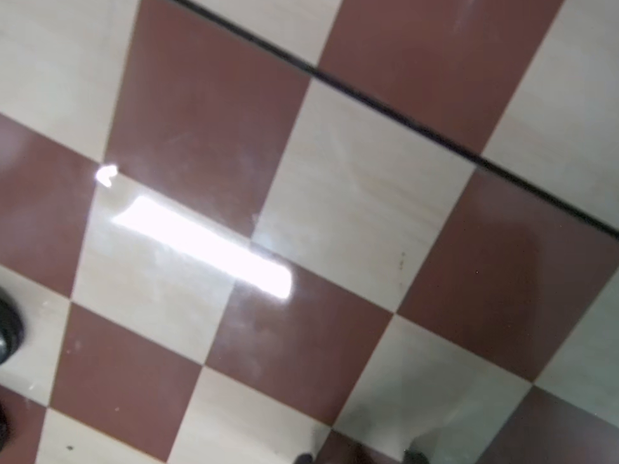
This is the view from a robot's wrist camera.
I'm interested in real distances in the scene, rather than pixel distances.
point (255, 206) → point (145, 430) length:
0.061 m
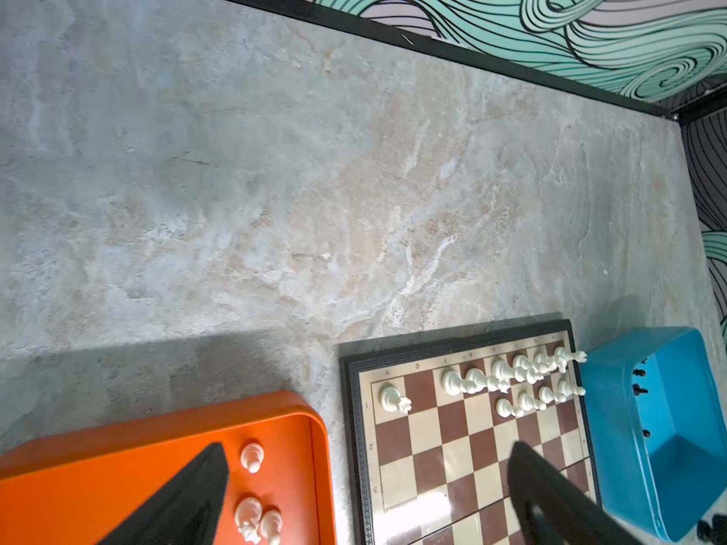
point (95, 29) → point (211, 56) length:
0.075 m
